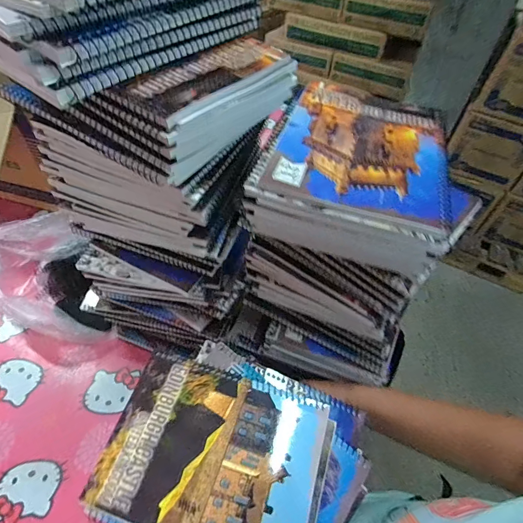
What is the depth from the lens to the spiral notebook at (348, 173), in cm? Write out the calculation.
Edge pixels: (261, 147), (479, 209)
True size across the view ≈ 20.9 cm
Size in the image = √((479 - 261)² + (209 - 147)²) = 227 px
Focal length ≈ 340 px
Distance from the camera = focal length · true size / size in the image = 340 · 20.9 / 227 = 31.3 cm
